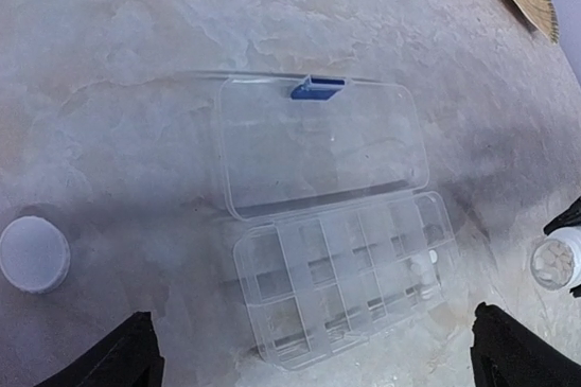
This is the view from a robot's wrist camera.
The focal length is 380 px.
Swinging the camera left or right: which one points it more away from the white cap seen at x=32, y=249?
right
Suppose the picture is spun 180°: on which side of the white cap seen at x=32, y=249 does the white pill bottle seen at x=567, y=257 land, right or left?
left
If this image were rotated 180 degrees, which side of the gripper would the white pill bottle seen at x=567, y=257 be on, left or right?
left
